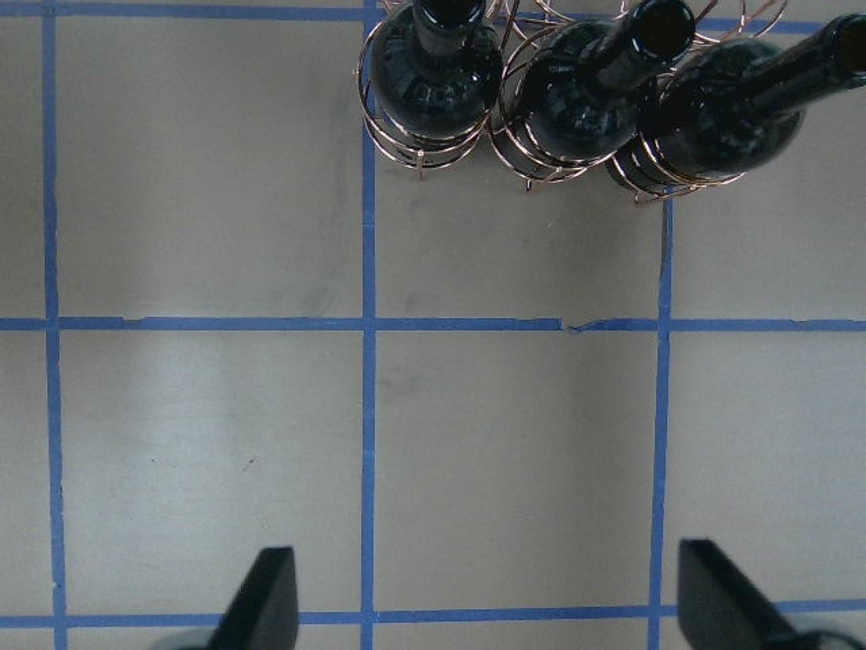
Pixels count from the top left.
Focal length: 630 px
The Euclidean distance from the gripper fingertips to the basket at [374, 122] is 0.328 m.
